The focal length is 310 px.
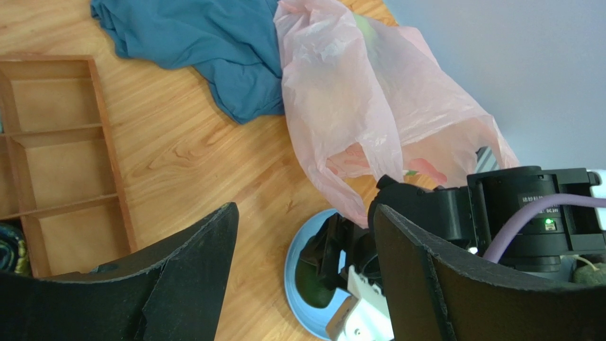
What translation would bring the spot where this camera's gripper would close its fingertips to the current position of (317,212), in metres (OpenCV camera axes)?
(0.018, 0.045, 0.361)

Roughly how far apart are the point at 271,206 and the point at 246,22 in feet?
0.941

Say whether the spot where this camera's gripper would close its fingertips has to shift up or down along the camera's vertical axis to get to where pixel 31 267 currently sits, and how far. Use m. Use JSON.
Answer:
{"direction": "down", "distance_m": 0.073}

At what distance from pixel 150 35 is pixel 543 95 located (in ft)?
2.552

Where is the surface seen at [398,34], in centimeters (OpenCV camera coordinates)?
(17.2, -26.3, 57.7)

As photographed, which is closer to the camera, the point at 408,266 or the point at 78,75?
the point at 408,266

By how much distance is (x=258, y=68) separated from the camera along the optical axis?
482 millimetres

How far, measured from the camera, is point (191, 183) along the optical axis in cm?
42.9

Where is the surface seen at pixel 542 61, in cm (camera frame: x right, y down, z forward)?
(49.0, -23.4, 63.4)

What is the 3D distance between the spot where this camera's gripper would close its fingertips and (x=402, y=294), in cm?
6.0

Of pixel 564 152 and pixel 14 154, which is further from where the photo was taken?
pixel 564 152

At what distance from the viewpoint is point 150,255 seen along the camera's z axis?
8.4 centimetres

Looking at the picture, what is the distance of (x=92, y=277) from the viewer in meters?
0.062

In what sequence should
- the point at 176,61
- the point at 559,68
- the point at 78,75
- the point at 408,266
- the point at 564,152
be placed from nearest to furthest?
the point at 408,266
the point at 78,75
the point at 176,61
the point at 559,68
the point at 564,152

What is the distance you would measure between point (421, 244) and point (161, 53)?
0.441 metres

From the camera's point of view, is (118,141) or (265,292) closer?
(118,141)

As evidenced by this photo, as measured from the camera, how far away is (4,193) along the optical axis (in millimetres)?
333

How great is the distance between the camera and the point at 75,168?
1.209 ft

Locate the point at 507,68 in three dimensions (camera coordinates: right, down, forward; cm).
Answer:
(44.9, -23.5, 68.1)

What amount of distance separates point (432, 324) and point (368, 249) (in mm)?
243

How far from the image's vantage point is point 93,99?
392mm

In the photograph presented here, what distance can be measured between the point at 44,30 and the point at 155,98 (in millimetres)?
150

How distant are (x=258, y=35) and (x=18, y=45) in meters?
0.302

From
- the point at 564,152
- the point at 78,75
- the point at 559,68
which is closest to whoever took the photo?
the point at 78,75

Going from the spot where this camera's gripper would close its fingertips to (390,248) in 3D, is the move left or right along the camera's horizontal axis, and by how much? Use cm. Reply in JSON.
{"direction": "right", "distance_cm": 3.3}

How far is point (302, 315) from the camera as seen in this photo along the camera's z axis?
0.443m

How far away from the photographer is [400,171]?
36.8 centimetres
